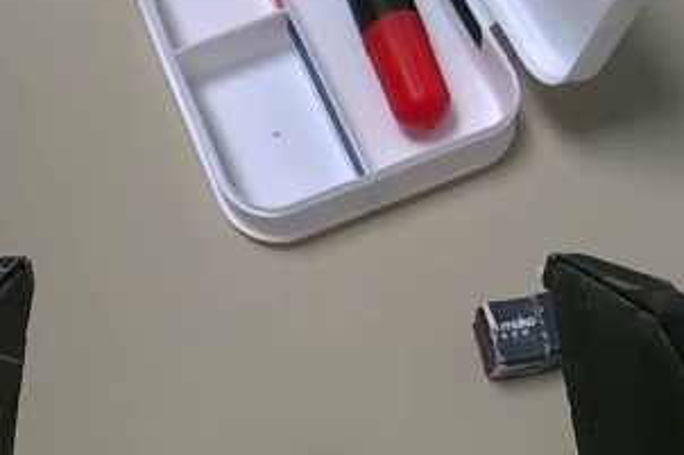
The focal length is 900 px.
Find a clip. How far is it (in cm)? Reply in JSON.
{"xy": [522, 333], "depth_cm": 21.5}
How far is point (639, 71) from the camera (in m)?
0.254
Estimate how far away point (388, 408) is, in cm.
22.2
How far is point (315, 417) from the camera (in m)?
0.223
